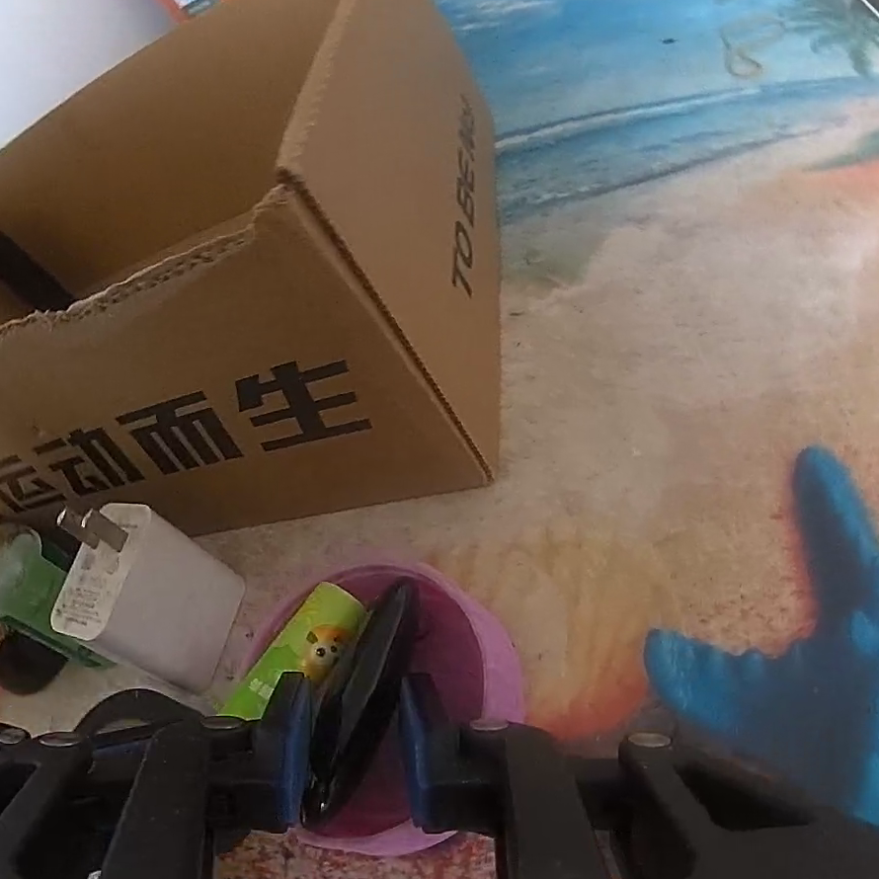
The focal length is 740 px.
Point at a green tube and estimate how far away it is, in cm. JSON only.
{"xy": [297, 647], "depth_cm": 15.3}
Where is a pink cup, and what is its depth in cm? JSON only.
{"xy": [464, 642], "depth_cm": 15.0}
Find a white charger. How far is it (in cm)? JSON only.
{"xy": [154, 612], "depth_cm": 20.2}
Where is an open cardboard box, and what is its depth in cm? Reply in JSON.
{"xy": [203, 316], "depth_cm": 15.3}
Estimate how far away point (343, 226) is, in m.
0.142
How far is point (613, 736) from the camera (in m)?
0.156
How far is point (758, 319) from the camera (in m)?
0.189
